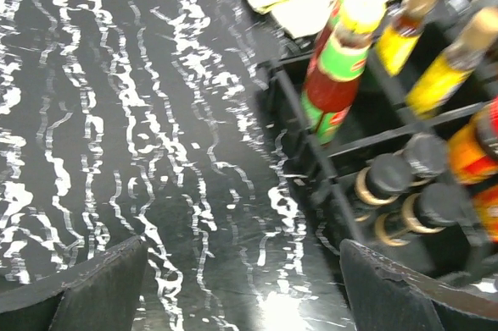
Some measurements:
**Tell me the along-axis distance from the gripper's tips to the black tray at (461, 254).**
The remaining forward travel before the fingers are even with the black tray at (461, 254) is 98 millimetres.

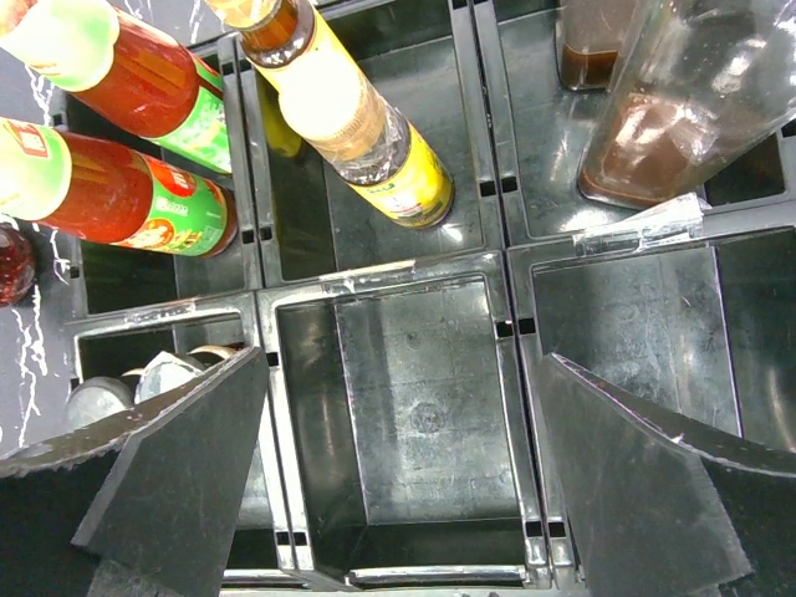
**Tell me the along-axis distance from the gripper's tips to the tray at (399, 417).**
The remaining forward travel before the fingers are even with the tray at (399, 417) is 60 millimetres.

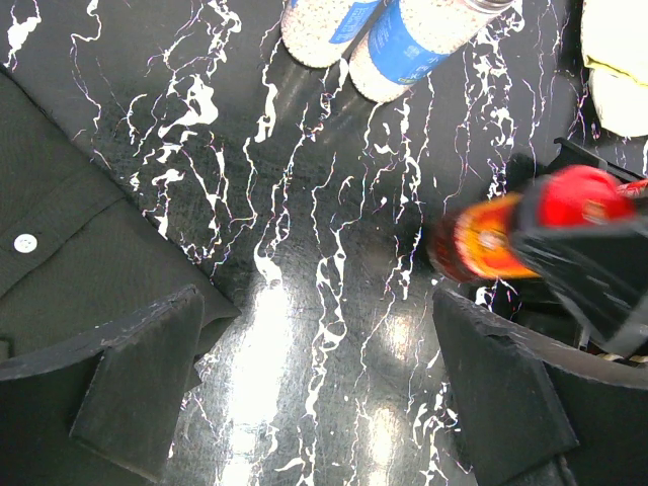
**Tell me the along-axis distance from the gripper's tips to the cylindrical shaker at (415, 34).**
The remaining forward travel before the fingers are even with the cylindrical shaker at (415, 34) is 204 millimetres.

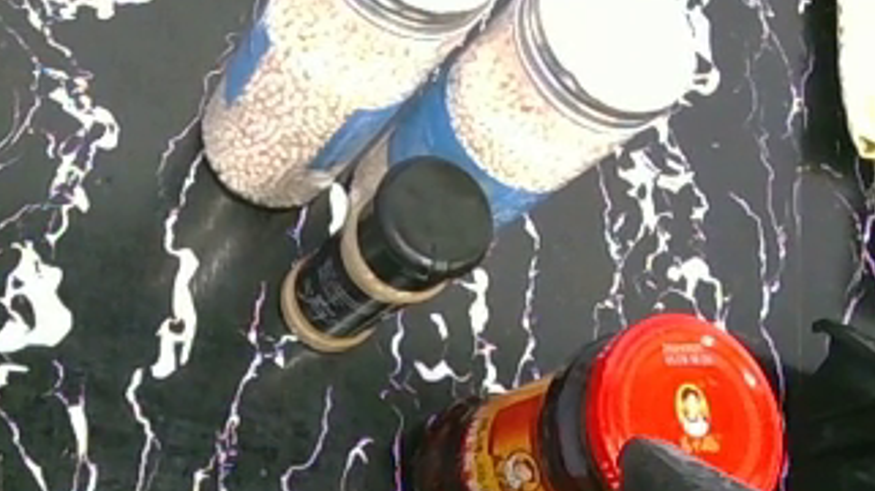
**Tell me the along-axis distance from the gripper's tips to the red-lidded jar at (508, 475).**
The remaining forward travel before the fingers are even with the red-lidded jar at (508, 475) is 110 millimetres.

